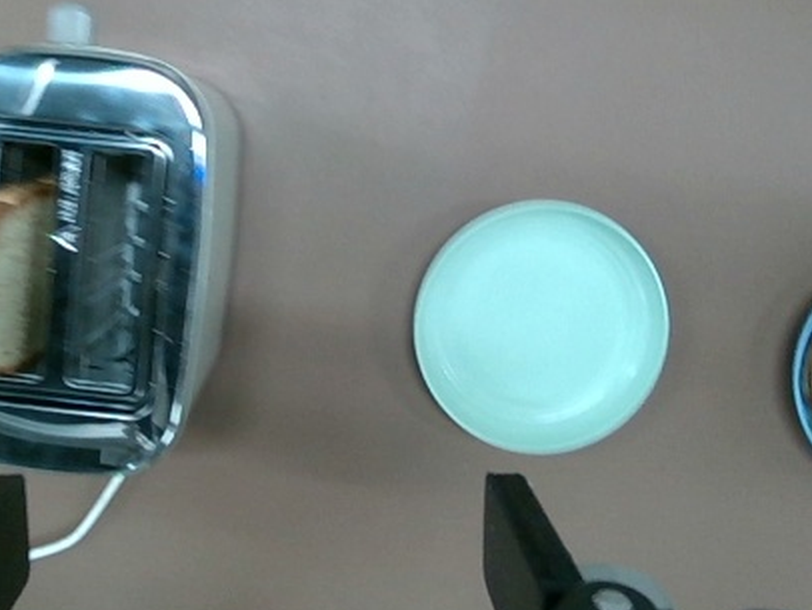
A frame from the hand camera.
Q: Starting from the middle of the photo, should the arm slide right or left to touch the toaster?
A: left
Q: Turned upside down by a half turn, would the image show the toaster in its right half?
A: yes
